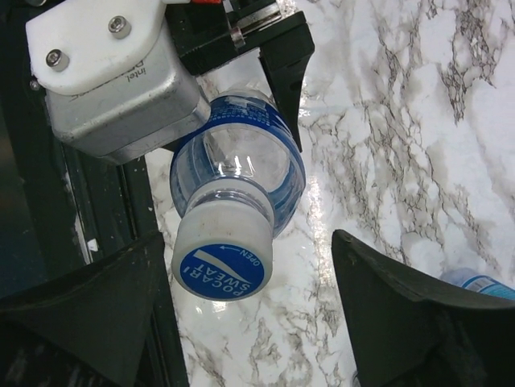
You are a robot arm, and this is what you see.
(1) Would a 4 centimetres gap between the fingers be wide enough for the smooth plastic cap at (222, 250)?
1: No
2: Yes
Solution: 2
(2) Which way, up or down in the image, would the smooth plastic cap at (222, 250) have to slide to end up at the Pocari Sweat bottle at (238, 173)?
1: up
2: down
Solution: 1
